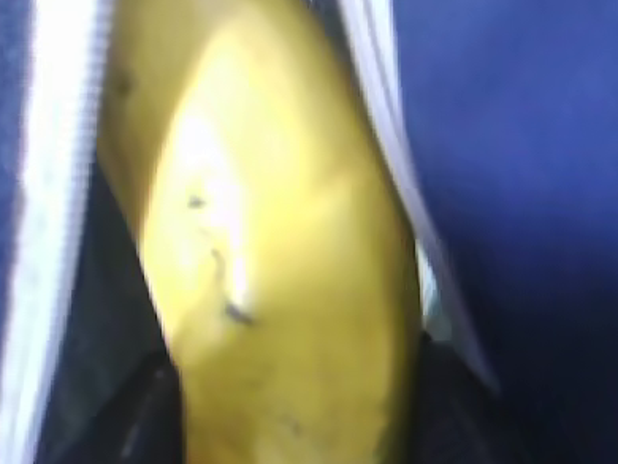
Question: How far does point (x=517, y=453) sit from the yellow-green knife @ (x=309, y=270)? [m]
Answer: not found

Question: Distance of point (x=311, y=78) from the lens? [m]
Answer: 0.090

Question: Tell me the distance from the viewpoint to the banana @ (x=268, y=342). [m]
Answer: 0.093

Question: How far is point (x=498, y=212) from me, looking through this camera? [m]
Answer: 0.088

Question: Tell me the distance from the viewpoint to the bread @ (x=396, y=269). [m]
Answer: bread not visible

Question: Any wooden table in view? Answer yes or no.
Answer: no

